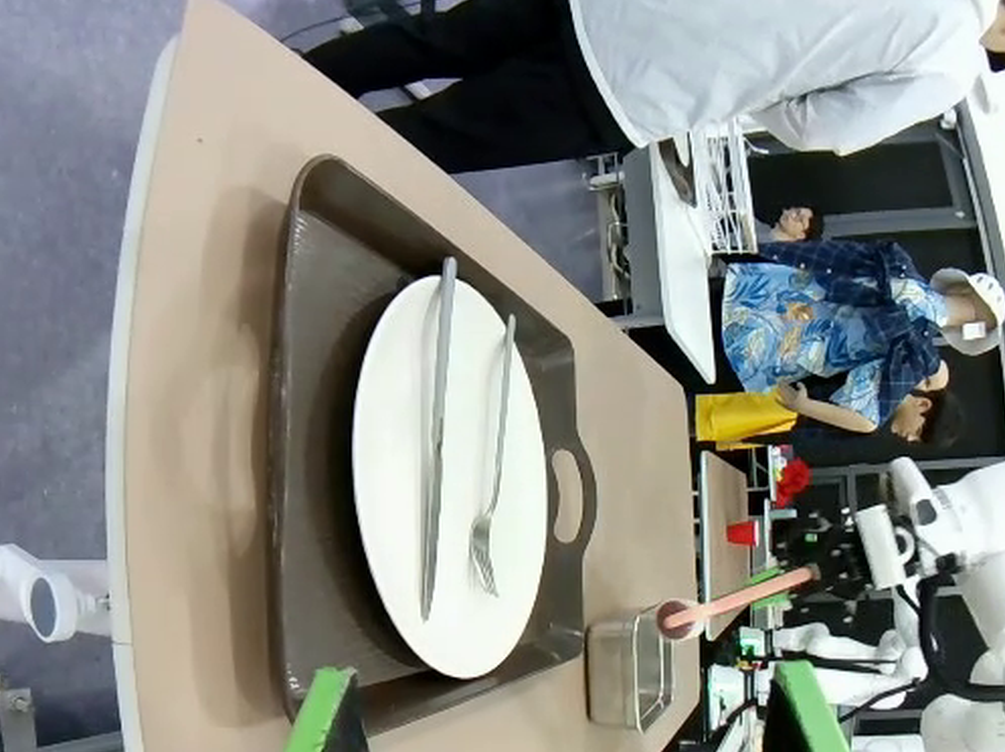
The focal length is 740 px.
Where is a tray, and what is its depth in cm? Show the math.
Location: (352, 247)
Endpoints: (429, 228), (434, 713)
Size in pixels = √((434 − 429)² + (713 − 228)²) = 485 px
Actual size ≈ 28.5 cm
Depth = focal length × actual size / size in pixels = 740 × 28.5 / 485 = 43.5 cm
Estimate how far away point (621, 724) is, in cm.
70.7
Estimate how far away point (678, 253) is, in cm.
149.8
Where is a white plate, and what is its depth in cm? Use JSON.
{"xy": [470, 631], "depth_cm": 46.4}
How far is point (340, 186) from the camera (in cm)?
35.1
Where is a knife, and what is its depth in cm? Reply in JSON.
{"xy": [447, 267], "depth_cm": 44.1}
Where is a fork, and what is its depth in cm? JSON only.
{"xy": [480, 548], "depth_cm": 49.4}
